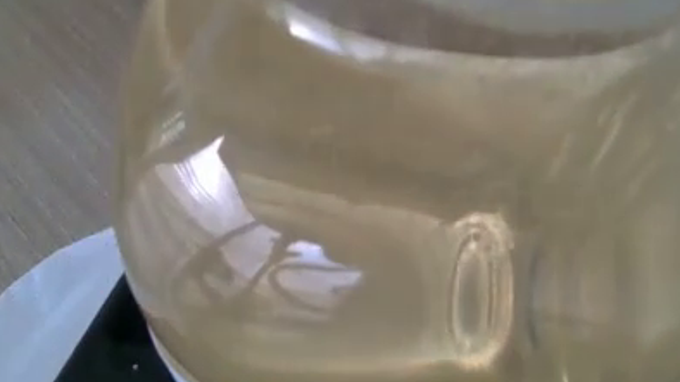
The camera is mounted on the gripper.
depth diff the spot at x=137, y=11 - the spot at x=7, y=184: 63 millimeters
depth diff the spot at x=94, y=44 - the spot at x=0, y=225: 56 millimeters
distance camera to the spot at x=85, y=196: 237 millimeters
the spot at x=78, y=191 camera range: 237 millimeters
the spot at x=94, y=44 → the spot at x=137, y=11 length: 32 millimeters
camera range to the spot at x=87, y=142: 250 millimeters
